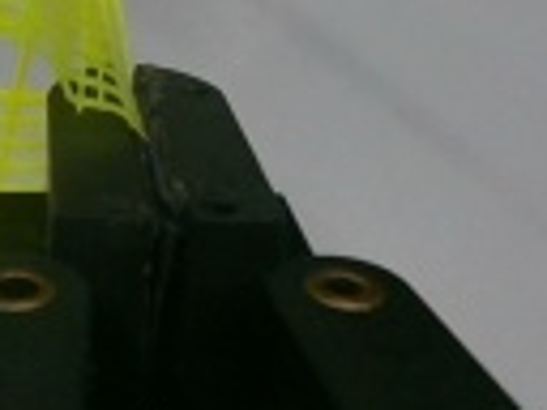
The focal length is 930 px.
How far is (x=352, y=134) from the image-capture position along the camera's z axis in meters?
0.285

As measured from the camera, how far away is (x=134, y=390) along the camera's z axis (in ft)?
0.269

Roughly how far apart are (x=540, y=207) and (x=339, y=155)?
5.6 cm

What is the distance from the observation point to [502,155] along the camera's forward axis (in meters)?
0.293

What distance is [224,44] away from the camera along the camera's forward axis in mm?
293

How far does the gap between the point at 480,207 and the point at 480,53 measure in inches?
2.30

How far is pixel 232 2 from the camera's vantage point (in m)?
0.303

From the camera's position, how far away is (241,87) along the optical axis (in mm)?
286

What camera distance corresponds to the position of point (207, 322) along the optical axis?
0.080 m

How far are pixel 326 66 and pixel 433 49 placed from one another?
0.037 meters

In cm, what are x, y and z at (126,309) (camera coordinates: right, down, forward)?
(-1.3, 0.9, 8.0)

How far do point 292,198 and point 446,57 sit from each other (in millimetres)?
78

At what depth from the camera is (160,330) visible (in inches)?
3.26

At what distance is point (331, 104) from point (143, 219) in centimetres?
21.4

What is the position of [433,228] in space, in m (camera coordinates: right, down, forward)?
(0.042, 0.006, 0.273)

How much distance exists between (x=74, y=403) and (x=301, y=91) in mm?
235

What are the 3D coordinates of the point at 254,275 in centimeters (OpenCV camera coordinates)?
(-0.2, 0.6, 8.0)

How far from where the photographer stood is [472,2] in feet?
1.067
